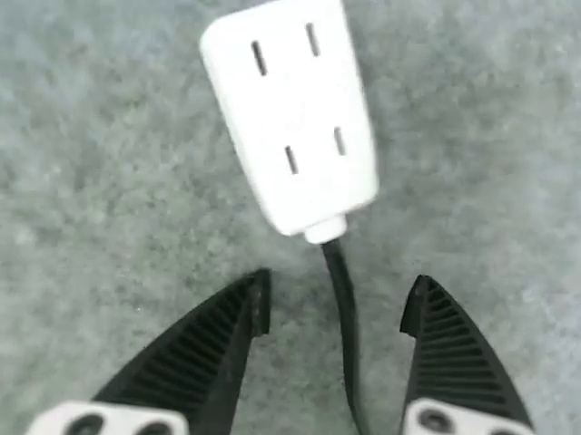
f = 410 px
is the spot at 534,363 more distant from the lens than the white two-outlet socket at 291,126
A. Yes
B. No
A. Yes
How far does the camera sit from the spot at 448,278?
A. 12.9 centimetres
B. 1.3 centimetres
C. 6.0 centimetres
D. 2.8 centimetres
A. 12.9 centimetres
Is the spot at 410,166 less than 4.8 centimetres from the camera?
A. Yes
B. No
B. No
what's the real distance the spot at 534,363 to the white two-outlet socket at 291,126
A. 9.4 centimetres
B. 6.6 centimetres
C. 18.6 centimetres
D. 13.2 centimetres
D. 13.2 centimetres
